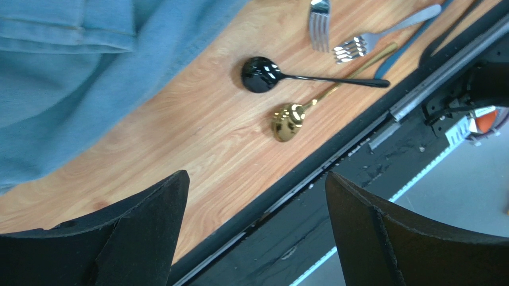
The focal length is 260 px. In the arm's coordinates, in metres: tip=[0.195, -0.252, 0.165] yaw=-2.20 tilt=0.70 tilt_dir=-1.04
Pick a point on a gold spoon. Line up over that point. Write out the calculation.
Gold spoon: pixel (286, 121)
Spot straight below the gripper: (214, 129)
Error right in the image ≈ 0.078 m
Error up in the image ≈ 0.010 m
Image right, in the arm's axes = (cos(yaw), sin(yaw)) = (cos(-2.20), sin(-2.20)) = (-0.589, -0.808)
Image up, in the arm's axes = (-sin(yaw), cos(yaw)) = (0.808, -0.589)
Move = error right × image right + error up × image up = 0.078 × (-0.589, -0.808) + 0.010 × (0.808, -0.589) = (-0.038, -0.069) m
Goal = tip + move = (0.195, -0.252) + (-0.038, -0.069) = (0.157, -0.321) m
Length of the move = √((-0.038)² + (-0.069)²) = 0.079 m
Lined up already (within 0.02 m)? 0.079 ≥ 0.02, so no
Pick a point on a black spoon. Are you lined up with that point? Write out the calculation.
Black spoon: pixel (260, 75)
Spot straight below the gripper: (214, 129)
Error right in the image ≈ 0.046 m
Error up in the image ≈ 0.061 m
Image right, in the arm's axes = (cos(yaw), sin(yaw)) = (cos(-2.20), sin(-2.20)) = (-0.589, -0.808)
Image up, in the arm's axes = (-sin(yaw), cos(yaw)) = (0.808, -0.589)
Move = error right × image right + error up × image up = 0.046 × (-0.589, -0.808) + 0.061 × (0.808, -0.589) = (0.022, -0.073) m
Goal = tip + move = (0.195, -0.252) + (0.022, -0.073) = (0.217, -0.325) m
Length of the move = √(0.022² + (-0.073)²) = 0.076 m
Lined up (within 0.02 m)? 0.076 ≥ 0.02, so no
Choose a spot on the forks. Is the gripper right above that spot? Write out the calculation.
Forks: pixel (357, 43)
Spot straight below the gripper: (214, 129)
Error right in the image ≈ 0.180 m
Error up in the image ≈ 0.101 m
Image right, in the arm's axes = (cos(yaw), sin(yaw)) = (cos(-2.20), sin(-2.20)) = (-0.589, -0.808)
Image up, in the arm's axes = (-sin(yaw), cos(yaw)) = (0.808, -0.589)
Move = error right × image right + error up × image up = 0.180 × (-0.589, -0.808) + 0.101 × (0.808, -0.589) = (-0.024, -0.205) m
Goal = tip + move = (0.195, -0.252) + (-0.024, -0.205) = (0.171, -0.457) m
Length of the move = √((-0.024)² + (-0.205)²) = 0.206 m
Lined up (within 0.02 m)? 0.206 ≥ 0.02, so no
